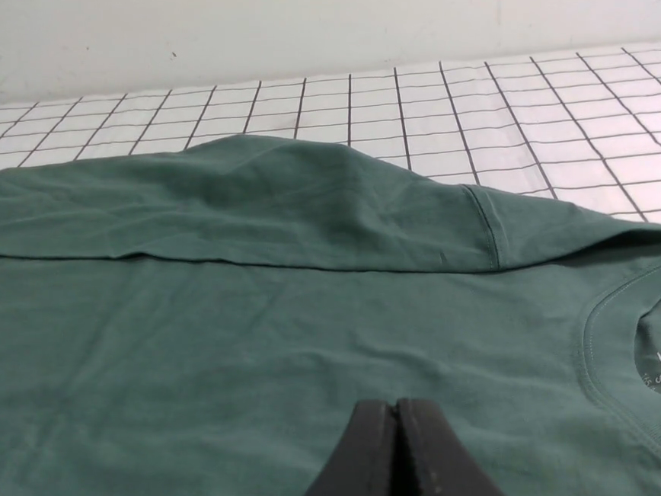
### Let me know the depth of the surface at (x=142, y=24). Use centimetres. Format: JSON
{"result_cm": 73.8}

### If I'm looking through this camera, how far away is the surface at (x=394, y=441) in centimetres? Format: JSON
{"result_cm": 9.7}

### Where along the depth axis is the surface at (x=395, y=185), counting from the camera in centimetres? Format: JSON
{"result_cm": 47.9}

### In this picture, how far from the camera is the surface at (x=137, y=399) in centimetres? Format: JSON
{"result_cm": 35.5}

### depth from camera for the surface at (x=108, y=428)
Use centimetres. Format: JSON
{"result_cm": 34.0}

